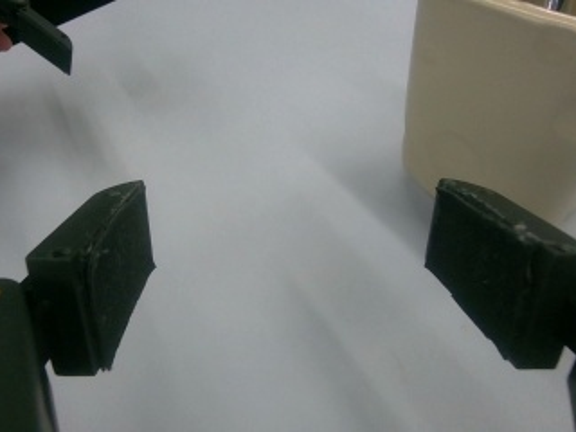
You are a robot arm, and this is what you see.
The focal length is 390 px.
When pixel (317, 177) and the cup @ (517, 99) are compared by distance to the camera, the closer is the cup @ (517, 99).
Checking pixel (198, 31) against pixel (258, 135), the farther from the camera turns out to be pixel (198, 31).
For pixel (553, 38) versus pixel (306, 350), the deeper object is pixel (306, 350).
